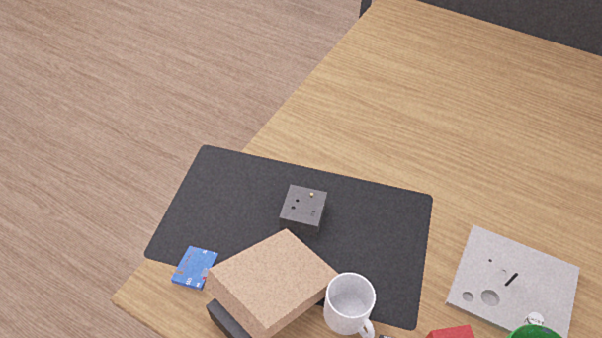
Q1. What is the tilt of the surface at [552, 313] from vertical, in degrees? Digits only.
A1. 90

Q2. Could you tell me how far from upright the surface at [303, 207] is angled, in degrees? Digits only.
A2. 89

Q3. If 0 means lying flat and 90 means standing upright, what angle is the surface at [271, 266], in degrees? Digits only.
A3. 23

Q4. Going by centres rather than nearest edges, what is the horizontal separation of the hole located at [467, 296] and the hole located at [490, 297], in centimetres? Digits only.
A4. 3.8

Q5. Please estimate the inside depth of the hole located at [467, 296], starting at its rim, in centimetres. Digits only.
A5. 0.9

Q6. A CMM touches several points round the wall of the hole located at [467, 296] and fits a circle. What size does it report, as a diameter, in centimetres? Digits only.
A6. 2.0

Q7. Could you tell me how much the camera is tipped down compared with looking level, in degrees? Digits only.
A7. 50

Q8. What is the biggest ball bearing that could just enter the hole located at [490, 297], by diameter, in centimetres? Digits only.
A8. 3.2

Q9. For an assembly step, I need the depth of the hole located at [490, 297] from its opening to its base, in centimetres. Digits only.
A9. 1.3

